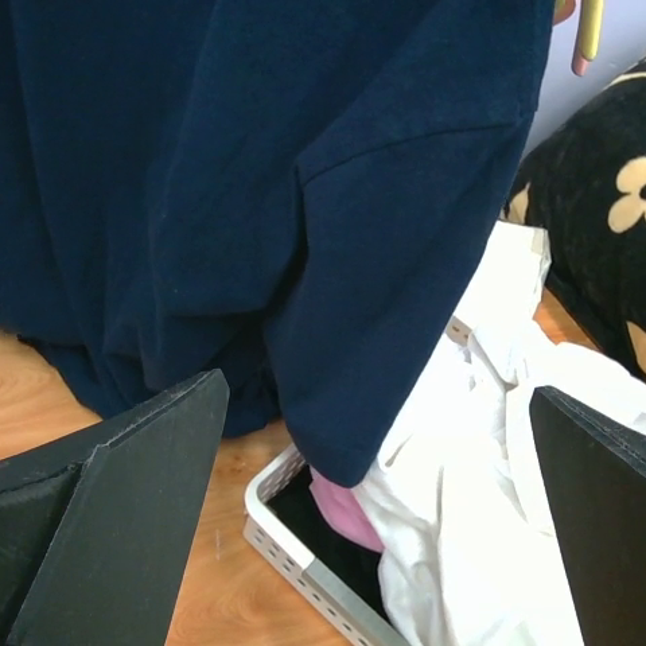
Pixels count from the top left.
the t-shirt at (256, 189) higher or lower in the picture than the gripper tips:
higher
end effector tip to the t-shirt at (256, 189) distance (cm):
13
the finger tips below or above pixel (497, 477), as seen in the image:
above
